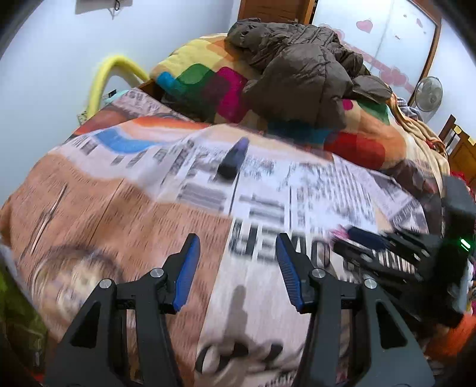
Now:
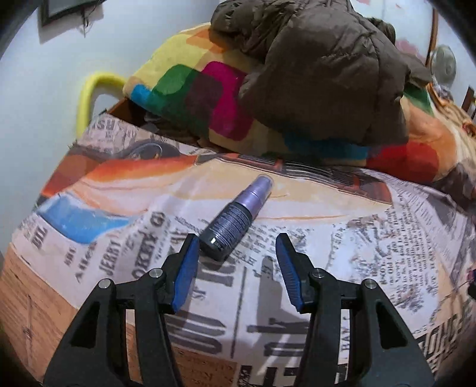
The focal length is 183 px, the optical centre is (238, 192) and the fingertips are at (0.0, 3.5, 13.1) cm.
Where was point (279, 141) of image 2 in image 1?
[264, 124]
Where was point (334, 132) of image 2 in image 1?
[297, 116]
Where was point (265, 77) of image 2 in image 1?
[262, 82]
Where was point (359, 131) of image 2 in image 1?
[312, 116]
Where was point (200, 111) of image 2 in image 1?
[211, 100]
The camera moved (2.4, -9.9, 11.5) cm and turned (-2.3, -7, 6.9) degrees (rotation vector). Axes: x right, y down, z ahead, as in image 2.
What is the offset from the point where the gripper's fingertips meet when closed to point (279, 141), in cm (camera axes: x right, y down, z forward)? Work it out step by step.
Same point in image 1: (264, 124)
Lens distortion: too large to triangulate
Depth by eye ~ 27.2 cm
Right of the camera ~ 6.3 cm
Down from the camera ~ -7.8 cm
Offset = (right, down, depth) - fingertips = (6.3, -7.8, 27.2) - (0.0, 3.5, 13.1) = (6.3, -11.3, 14.1) cm
Between the fingers? no
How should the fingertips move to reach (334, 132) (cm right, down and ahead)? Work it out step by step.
Same point in image 1: (297, 116)
Lens distortion: too large to triangulate
Depth by eye ~ 16.0 cm
Right of the camera ~ 9.7 cm
Down from the camera ~ -6.0 cm
Offset = (right, down, depth) - fingertips = (9.7, -6.0, 16.0) - (0.0, 3.5, 13.1) = (9.7, -9.5, 2.9) cm
Between the fingers? no
